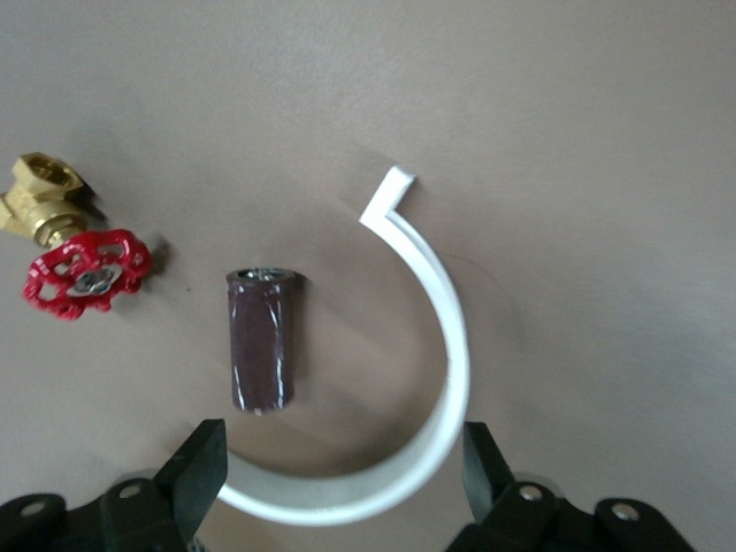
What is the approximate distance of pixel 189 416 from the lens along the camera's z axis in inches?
9.44

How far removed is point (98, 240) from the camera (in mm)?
186

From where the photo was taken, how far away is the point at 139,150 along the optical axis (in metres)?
0.210

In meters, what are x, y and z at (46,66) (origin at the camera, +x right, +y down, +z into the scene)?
(-0.153, -0.101, 0.209)

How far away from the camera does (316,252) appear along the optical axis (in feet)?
0.681

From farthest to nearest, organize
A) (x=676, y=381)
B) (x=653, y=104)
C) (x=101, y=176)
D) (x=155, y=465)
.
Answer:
1. (x=155, y=465)
2. (x=101, y=176)
3. (x=676, y=381)
4. (x=653, y=104)

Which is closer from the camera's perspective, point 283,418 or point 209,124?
point 209,124

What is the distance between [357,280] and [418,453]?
0.280 ft

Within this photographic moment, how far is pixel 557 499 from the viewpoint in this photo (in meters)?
0.106

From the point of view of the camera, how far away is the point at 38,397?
9.97 inches

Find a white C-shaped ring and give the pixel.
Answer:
(458, 347)

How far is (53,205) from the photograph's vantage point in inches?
7.94

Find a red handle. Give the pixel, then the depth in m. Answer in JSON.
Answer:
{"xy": [70, 247], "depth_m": 0.179}

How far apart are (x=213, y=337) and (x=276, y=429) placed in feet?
0.191

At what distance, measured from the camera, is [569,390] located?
0.664 feet

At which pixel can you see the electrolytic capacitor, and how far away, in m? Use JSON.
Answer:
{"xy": [261, 340], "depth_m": 0.196}

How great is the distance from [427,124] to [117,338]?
0.630 ft

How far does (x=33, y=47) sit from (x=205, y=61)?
0.282 feet

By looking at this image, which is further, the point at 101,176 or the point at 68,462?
the point at 68,462

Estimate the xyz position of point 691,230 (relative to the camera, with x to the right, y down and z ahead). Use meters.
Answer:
(0.130, -0.020, 0.180)
